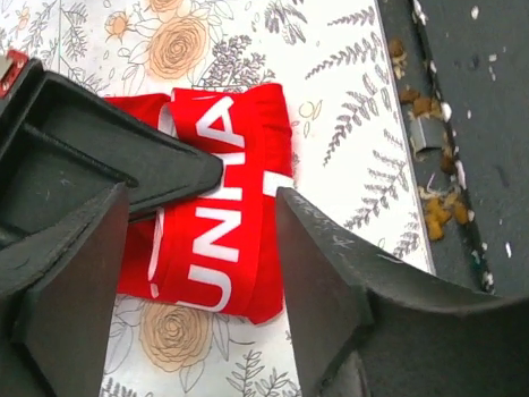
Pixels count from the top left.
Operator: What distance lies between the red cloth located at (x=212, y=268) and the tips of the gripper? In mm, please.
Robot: That's about 49mm.
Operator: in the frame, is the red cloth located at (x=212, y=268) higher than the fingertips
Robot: No.
